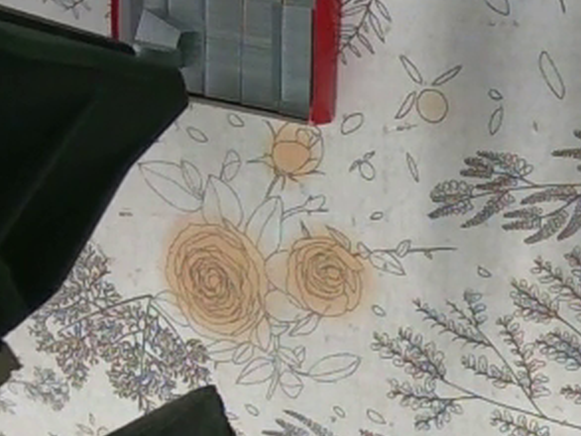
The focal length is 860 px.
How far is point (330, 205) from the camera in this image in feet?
0.86

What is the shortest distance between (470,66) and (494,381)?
0.09 metres

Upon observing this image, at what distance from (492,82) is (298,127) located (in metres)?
0.06

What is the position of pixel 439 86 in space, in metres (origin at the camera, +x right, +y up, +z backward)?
(0.041, 0.036, -0.235)

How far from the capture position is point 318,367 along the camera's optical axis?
28.0 centimetres

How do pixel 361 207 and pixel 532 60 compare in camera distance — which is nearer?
pixel 532 60

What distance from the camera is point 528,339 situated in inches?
9.36

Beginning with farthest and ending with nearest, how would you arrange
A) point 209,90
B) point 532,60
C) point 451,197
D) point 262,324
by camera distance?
1. point 262,324
2. point 209,90
3. point 451,197
4. point 532,60

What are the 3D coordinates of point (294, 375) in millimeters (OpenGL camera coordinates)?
(2, -52, -286)

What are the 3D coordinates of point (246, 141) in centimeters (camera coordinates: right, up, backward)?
(-1.2, 2.3, -27.3)

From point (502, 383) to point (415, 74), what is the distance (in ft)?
0.30

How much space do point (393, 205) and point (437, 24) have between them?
52 mm

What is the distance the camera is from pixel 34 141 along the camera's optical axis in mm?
200

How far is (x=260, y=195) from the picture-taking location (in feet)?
0.90

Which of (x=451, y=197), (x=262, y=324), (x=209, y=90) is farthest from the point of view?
(x=262, y=324)

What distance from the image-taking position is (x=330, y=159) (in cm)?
25.9

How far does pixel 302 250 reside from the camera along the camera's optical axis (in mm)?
272

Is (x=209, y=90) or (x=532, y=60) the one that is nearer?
(x=532, y=60)

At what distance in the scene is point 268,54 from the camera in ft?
0.82

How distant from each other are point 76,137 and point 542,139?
0.11 m

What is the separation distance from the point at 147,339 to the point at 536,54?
0.563 ft

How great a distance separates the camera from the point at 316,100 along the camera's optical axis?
243 millimetres
